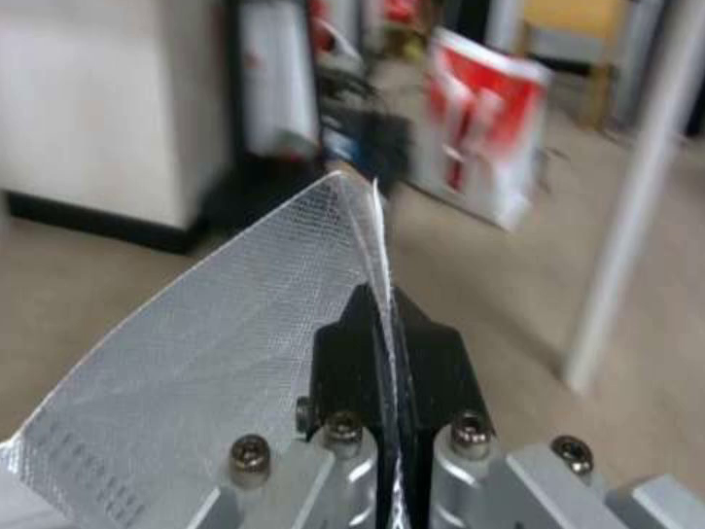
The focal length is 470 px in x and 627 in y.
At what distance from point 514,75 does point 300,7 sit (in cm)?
51.2

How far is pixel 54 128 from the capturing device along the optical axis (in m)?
0.98

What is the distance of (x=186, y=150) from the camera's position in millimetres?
1005

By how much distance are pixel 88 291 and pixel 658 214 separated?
1501mm

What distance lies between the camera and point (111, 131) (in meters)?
0.96

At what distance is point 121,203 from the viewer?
3.348ft

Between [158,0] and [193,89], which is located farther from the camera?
[193,89]

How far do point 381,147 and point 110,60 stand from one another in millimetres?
711

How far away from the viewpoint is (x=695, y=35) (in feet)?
1.94

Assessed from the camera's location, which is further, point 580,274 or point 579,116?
point 579,116

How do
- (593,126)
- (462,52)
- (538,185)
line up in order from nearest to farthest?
(462,52) < (538,185) < (593,126)

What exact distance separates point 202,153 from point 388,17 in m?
1.55

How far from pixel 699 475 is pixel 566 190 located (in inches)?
34.49

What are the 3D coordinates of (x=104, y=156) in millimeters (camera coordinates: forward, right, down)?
(983, -522, -171)

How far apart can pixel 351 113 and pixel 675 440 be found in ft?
3.55

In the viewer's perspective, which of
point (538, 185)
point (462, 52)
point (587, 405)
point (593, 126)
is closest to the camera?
point (587, 405)

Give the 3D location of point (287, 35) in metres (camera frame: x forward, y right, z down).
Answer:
(1.059, -0.145, -0.380)

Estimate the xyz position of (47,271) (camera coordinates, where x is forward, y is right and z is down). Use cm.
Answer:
(95.7, -63.4, 1.1)

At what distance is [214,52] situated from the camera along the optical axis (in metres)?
1.07

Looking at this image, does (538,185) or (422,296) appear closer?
(422,296)

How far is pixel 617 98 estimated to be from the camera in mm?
1830

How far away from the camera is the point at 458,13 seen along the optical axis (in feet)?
8.46

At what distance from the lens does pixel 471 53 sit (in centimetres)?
120.6
